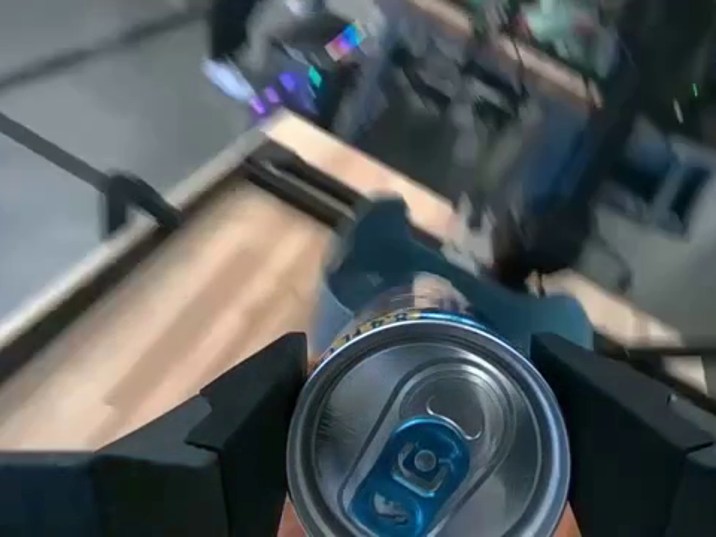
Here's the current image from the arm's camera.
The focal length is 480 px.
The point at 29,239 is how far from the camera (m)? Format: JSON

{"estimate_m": 1.450}

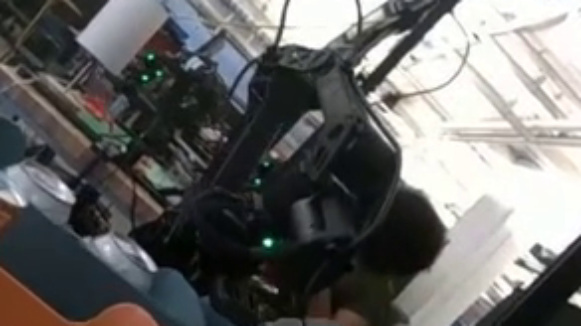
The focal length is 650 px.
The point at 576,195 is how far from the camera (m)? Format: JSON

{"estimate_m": 4.688}

